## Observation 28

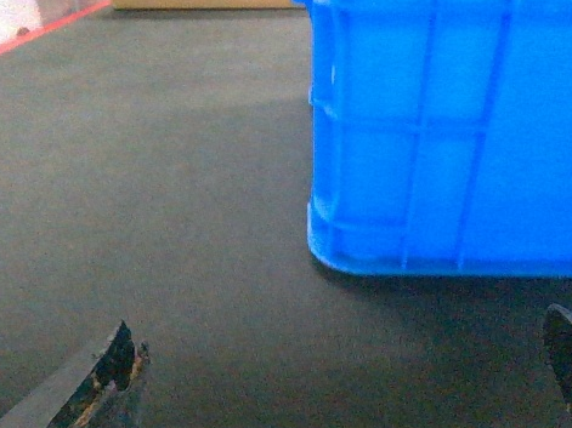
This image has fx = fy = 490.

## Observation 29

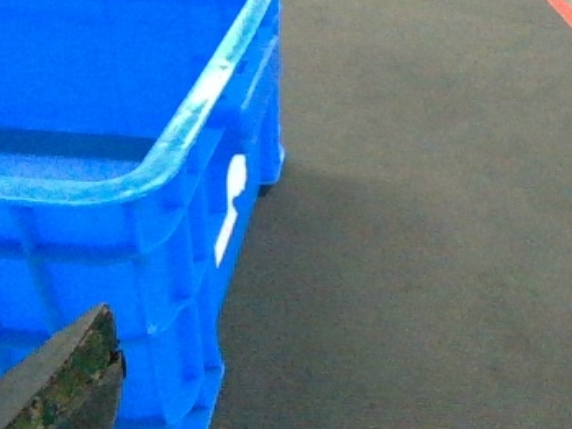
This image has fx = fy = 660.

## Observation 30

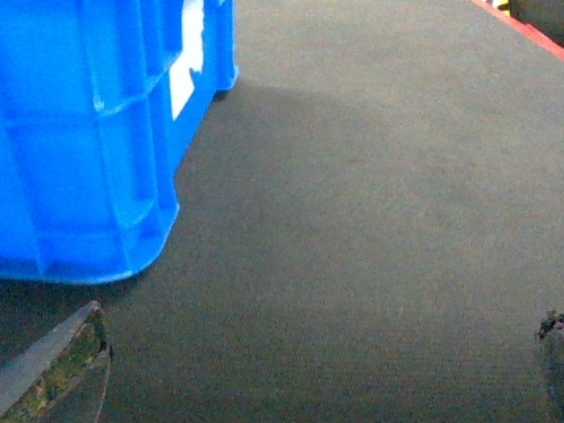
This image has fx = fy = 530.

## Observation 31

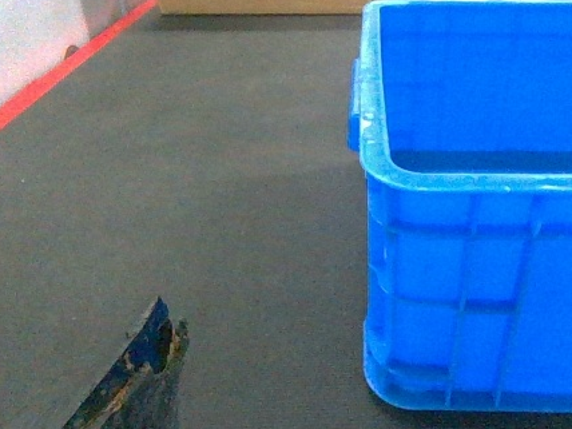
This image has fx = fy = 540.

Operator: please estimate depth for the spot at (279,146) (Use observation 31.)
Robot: 0.630 meters
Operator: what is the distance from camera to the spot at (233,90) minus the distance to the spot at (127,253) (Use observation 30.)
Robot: 0.275 meters
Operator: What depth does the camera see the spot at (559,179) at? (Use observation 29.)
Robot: 0.559 meters
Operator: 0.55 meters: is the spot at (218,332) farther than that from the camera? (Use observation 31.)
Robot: nope
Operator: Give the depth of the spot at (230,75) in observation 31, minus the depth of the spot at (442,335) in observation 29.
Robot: 0.449 meters
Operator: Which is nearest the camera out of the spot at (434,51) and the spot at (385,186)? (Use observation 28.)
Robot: the spot at (434,51)
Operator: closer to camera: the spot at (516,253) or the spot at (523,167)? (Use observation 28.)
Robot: the spot at (523,167)
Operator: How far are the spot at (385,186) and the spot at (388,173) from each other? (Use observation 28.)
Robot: 0.007 meters
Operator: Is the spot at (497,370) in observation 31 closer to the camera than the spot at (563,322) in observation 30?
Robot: nope
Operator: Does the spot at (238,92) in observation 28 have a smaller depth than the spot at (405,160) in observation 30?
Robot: nope
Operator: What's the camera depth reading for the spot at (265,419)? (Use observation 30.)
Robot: 0.232 meters
